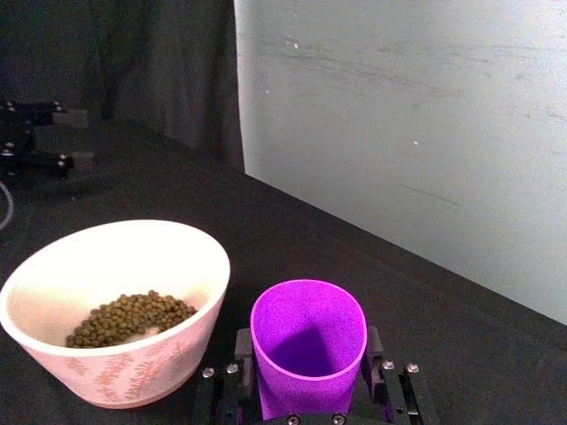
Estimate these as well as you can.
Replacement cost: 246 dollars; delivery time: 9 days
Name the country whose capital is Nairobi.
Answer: Nairobi is the capital of Kenya.
Any idea how far the bowl @ [54, 353] is from the spot at [407, 205]? Give it in millimeters. Just the number.
Answer: 663
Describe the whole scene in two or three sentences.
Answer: A robot gripper holds a purple cup above a surface covered in black cloth. To the left is a white and pink patterned bowl with small green beans or pellets in it, and part of another dark mechanical device shows at the left edge. A plain grey panel stands in the background beside a dark curtain.
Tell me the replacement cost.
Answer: 246 dollars
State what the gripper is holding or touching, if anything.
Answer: The gripper is holding a purple cup.
I need the depth offset of the spot at [290, 144] relative to the spot at [407, 205], please. Give it in millimeters. Just the number.
Answer: 169
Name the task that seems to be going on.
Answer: Possibly scooping or pouring beans
